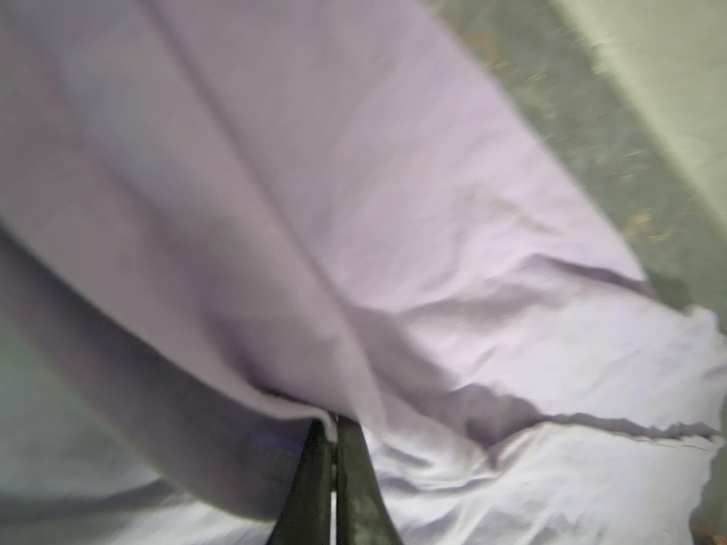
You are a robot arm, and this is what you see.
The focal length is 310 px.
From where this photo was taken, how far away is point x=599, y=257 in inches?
6.9 in

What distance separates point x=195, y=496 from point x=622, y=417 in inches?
10.2 in

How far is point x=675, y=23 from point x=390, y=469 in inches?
11.1 in

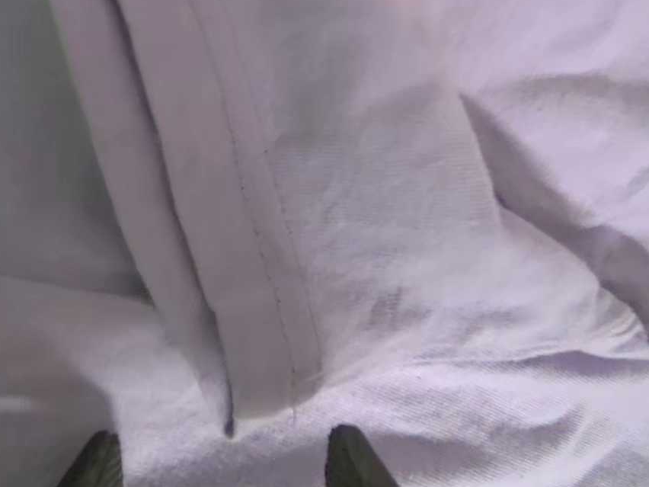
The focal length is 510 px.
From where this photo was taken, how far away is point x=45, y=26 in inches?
3.1 in

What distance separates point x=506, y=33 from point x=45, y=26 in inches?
4.1 in

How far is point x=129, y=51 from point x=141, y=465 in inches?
3.2 in

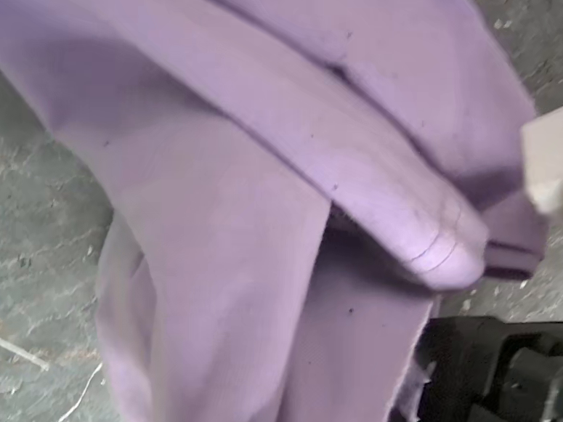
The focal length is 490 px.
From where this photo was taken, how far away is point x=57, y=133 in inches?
7.9 in

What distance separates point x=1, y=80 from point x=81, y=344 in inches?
4.4 in

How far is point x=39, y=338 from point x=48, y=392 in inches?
0.9 in

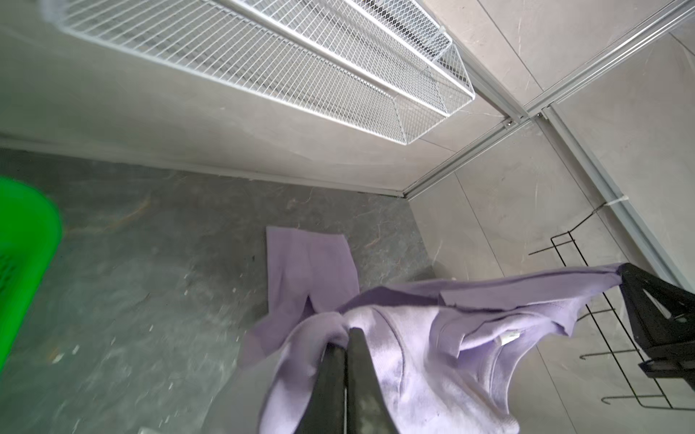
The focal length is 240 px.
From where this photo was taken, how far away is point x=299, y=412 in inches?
3.5 in

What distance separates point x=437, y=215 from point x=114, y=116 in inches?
34.3 in

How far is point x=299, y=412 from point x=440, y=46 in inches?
18.3 in

